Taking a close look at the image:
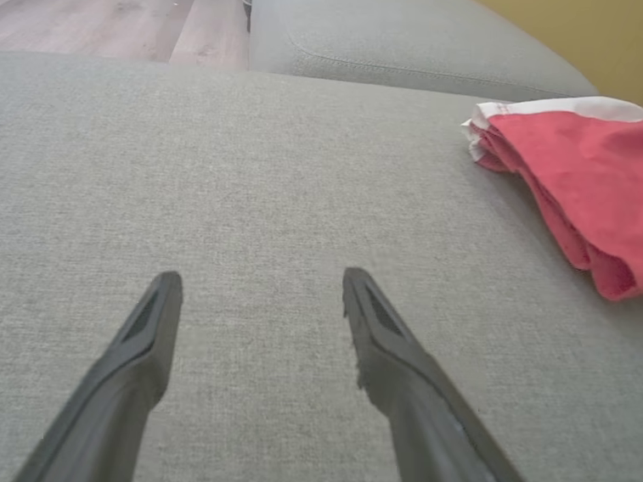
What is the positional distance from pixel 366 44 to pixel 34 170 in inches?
21.86

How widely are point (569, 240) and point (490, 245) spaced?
0.04m

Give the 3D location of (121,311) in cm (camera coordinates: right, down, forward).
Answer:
(-8.7, 3.1, 17.1)

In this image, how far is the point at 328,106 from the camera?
0.36 m

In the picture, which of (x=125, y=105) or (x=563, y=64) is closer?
(x=125, y=105)

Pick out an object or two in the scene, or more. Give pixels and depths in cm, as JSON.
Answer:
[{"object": "yellow wall", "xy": [634, 7], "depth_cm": 76.8}]

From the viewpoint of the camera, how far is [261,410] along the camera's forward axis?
15.9 cm

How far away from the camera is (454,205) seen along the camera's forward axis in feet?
0.91

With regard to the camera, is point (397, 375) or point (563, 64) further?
point (563, 64)

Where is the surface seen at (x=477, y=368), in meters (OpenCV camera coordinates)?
(0.069, 0.057, 0.195)

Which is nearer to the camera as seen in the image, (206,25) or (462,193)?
(462,193)

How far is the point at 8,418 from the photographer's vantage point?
0.13m

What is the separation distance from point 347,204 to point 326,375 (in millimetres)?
114

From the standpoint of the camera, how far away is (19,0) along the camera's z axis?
5.118ft

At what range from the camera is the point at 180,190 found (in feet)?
0.77

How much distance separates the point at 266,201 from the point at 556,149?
0.581 ft

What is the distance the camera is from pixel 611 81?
795 mm

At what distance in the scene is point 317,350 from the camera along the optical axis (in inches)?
7.13
